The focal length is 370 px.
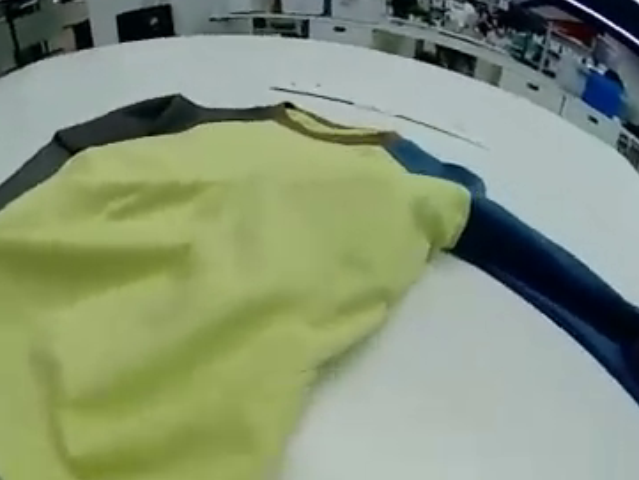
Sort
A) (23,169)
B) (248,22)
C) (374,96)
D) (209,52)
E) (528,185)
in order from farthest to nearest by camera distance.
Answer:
(248,22)
(209,52)
(374,96)
(528,185)
(23,169)

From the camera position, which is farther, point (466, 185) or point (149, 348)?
point (466, 185)

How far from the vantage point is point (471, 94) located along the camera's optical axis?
2.276 feet

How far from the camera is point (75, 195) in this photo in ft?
0.787

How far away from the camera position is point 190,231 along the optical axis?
7.98 inches

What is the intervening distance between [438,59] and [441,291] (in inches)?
195.26

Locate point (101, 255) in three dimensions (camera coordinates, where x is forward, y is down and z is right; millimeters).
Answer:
(175, 4, -115)

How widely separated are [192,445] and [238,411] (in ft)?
0.069

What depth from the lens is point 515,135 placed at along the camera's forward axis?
52.3 cm

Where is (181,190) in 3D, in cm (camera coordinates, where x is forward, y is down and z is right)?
(24.8, -3.8, -9.3)

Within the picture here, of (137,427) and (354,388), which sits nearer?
(137,427)

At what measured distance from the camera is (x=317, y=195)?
224 millimetres

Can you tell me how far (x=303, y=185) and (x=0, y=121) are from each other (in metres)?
0.638

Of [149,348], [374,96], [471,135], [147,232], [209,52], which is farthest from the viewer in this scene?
[209,52]

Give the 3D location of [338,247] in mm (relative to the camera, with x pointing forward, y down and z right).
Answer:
(190, 3, 10)

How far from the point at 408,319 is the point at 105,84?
2.206 feet

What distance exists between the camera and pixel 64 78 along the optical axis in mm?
703

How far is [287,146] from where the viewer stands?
325 mm

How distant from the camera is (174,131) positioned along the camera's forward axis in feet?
1.147

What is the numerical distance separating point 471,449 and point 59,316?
205 mm

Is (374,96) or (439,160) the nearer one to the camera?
(439,160)

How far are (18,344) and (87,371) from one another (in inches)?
2.18

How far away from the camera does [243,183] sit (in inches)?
9.49
